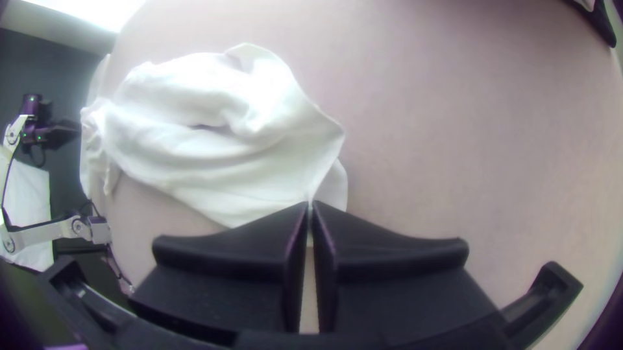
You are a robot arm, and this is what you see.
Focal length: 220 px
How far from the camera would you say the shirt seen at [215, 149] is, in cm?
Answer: 14.9 cm
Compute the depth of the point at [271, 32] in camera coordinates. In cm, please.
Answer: 18.1 cm
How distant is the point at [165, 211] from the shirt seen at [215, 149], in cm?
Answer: 16.1 cm
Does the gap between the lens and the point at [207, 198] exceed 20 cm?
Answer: No
